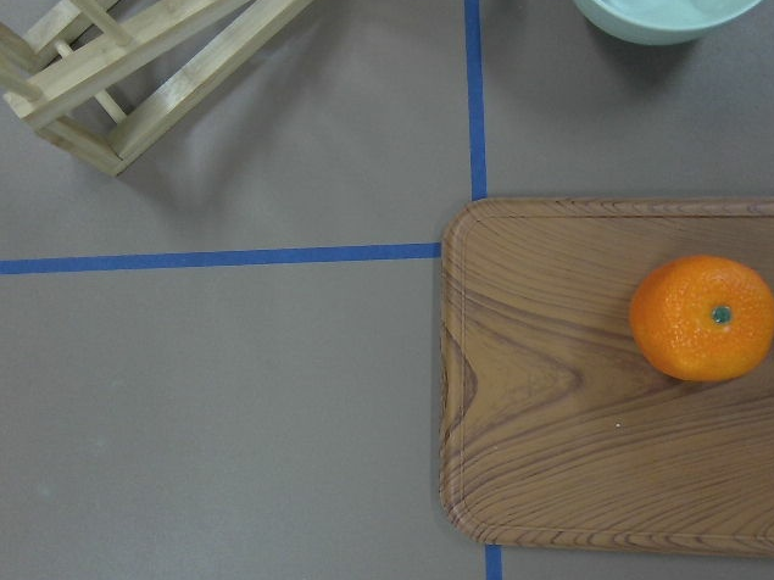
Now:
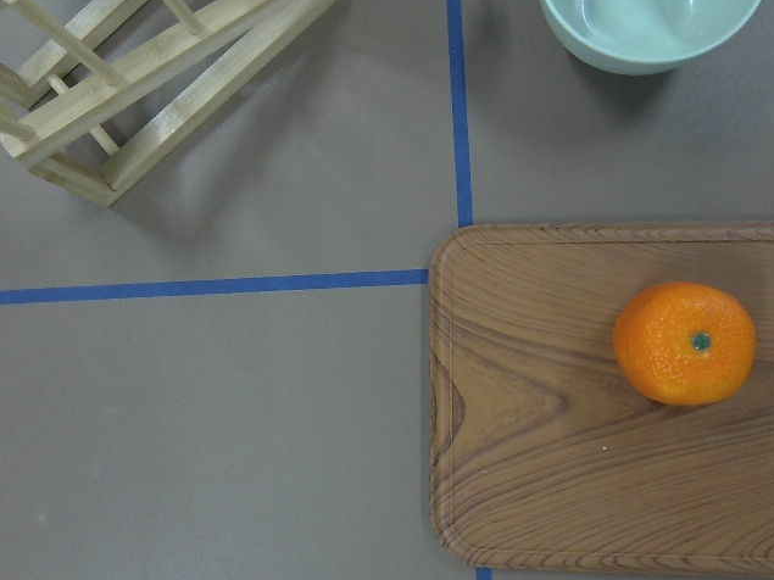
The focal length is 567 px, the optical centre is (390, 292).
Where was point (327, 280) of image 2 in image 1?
[337, 253]
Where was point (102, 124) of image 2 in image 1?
[109, 90]
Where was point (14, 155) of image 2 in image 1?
[21, 115]
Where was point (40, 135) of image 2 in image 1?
[48, 96]
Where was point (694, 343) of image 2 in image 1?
[714, 316]
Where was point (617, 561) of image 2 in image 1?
[629, 539]
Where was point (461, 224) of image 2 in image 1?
[475, 197]
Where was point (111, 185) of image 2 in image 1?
[119, 154]
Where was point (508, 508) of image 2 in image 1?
[520, 485]
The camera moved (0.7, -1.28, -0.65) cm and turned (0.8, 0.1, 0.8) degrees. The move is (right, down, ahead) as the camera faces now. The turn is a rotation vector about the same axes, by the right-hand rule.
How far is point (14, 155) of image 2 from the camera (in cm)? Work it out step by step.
Match in image 1: (21, 115)
Lens distortion: small
Without the rotation = (21, 115) rotated by (-0.8, -0.1, -0.8) degrees = (19, 129)
Disparity in y = 129 - 155 = -26 px
Pixels from centre = 129 - 292 = -163 px
Depth = (focal length * move down - pixels from centre * move ahead) / disparity = (567 * (-1.28) - (-163) * (-0.65)) / (-26) = (-725.76 - 105.95) / (-26) = -831.71 / (-26) = 32.0 cm
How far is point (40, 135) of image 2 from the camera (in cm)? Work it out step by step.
Match in image 1: (48, 96)
Lens distortion: small
Without the rotation = (48, 96) rotated by (-0.8, -0.1, -0.8) degrees = (46, 109)
Disparity in y = 109 - 135 = -26 px
Pixels from centre = 109 - 292 = -183 px
Depth = (focal length * move down - pixels from centre * move ahead) / disparity = (567 * (-1.28) - (-183) * (-0.65)) / (-26) = (-725.76 - 118.95) / (-26) = -844.71 / (-26) = 32.5 cm
